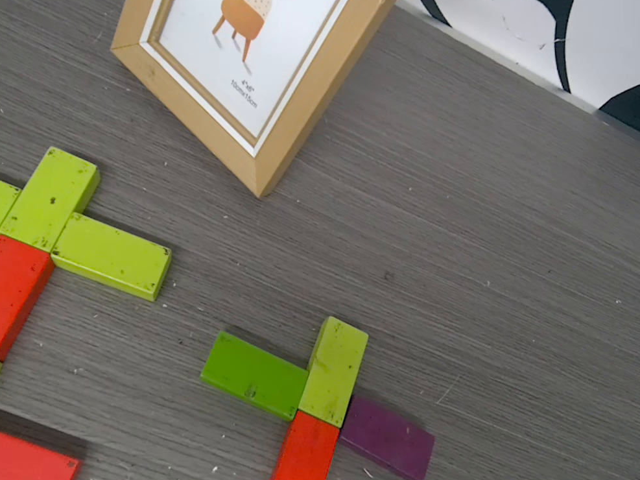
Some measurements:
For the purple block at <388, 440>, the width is 3.1 centimetres.
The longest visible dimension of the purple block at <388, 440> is 5.8 centimetres.
